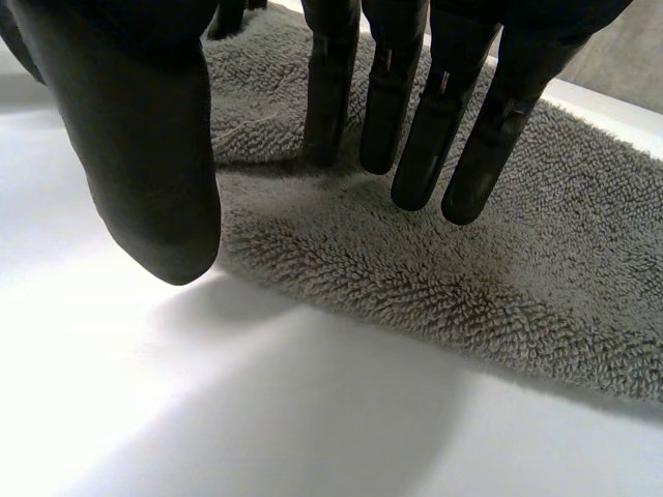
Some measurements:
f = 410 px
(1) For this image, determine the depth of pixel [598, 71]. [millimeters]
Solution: Approx. 568 millimeters.
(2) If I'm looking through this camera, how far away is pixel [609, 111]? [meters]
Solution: Approx. 0.509 meters.
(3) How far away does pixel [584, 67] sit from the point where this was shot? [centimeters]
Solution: Approx. 57.7 centimeters.
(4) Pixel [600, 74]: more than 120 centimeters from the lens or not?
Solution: No.
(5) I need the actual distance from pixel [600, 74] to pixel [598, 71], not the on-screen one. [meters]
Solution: Approx. 0.004 meters.
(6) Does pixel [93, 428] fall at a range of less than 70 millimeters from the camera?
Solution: No.
